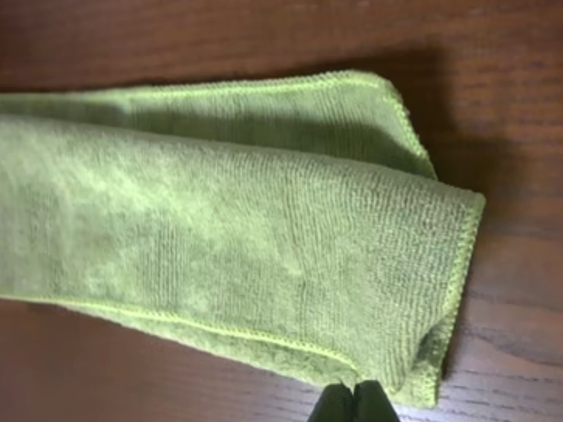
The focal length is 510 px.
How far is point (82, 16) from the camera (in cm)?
24.4
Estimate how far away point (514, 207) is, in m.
0.18
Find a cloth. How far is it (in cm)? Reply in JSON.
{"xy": [228, 214], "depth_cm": 20.6}
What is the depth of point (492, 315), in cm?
18.8
